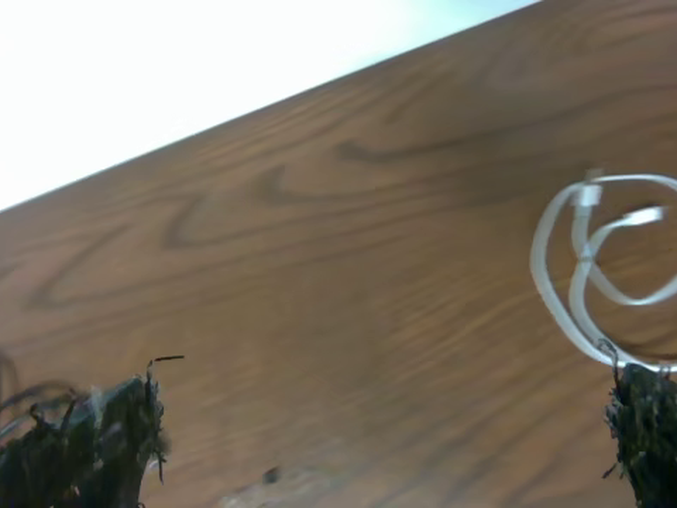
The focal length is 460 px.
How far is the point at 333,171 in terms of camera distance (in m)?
0.375

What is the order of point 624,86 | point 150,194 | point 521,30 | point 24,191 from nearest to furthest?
point 624,86 < point 521,30 < point 150,194 < point 24,191

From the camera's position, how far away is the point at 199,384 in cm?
35.4

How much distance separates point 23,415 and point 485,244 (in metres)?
0.393

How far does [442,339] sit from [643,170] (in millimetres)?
186

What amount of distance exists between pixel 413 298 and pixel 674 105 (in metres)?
0.237

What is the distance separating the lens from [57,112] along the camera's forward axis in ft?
1.211

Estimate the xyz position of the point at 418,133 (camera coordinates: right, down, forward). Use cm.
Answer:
(6.5, -9.7, 36.4)

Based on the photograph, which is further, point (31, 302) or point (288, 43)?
point (31, 302)

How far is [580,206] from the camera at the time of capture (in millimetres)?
311

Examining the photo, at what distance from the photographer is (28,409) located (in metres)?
0.389

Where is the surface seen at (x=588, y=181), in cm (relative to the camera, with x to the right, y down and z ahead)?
(18.0, -5.2, 31.5)

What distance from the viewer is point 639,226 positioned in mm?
296

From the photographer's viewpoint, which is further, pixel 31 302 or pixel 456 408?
pixel 31 302

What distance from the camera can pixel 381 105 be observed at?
38.1cm

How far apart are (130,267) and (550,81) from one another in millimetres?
377

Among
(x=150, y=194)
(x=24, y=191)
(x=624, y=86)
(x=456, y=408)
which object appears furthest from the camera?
(x=24, y=191)

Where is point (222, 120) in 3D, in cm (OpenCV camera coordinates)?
(-10.4, -12.0, 41.9)

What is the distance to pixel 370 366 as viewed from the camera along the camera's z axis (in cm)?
32.2

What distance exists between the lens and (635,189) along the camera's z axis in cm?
30.4

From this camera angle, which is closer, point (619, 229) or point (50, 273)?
point (619, 229)

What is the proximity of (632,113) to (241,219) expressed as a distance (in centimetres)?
31.2

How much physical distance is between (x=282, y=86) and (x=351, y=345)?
0.228 metres
